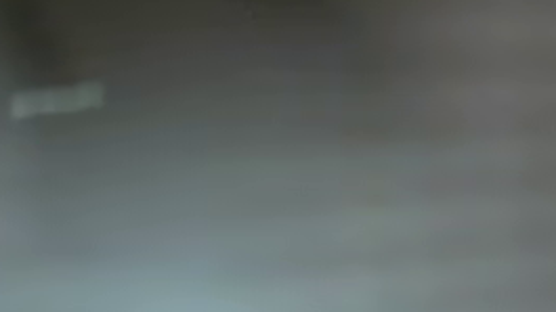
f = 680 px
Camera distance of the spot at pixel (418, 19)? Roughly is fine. 7 inches.
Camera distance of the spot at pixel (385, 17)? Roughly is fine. 7 inches.
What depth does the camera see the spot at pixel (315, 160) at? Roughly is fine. 7 inches.
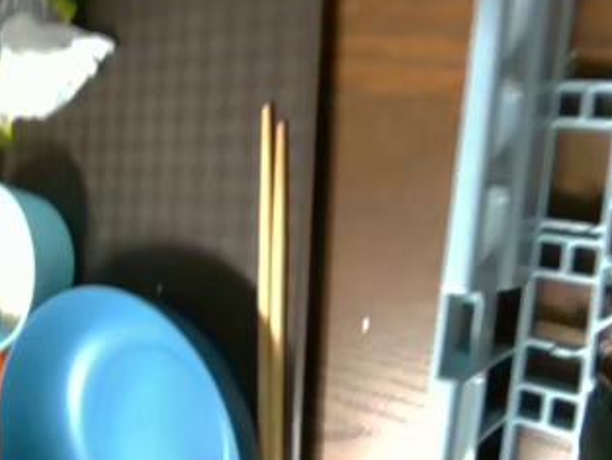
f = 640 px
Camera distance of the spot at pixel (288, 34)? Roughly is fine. 14 inches.
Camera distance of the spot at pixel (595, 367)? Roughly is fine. 11 inches.
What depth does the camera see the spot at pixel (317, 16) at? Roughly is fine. 14 inches.
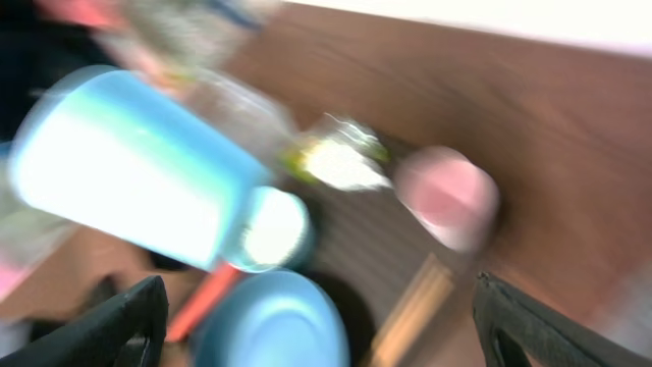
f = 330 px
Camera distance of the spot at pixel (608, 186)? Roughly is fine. 13 inches.
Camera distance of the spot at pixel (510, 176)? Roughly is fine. 15 inches.
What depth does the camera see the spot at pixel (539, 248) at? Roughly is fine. 13 inches.
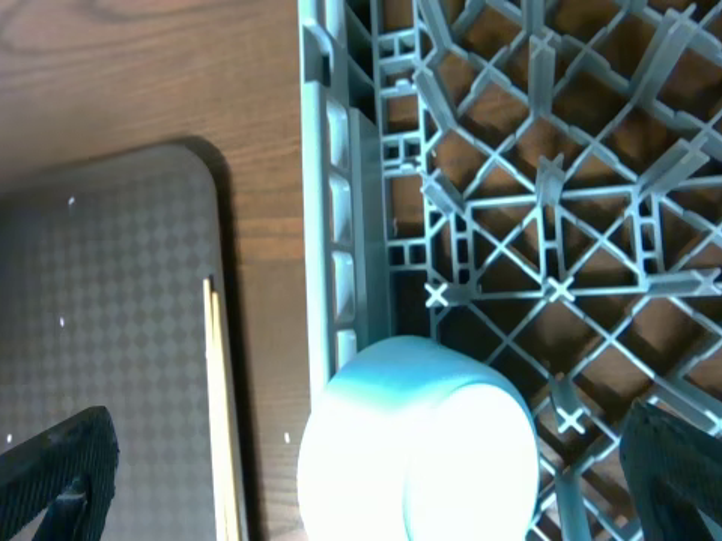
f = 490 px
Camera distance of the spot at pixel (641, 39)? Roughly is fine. 11 inches.
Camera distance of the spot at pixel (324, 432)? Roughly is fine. 8 inches.
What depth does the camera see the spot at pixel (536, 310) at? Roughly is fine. 11 inches.
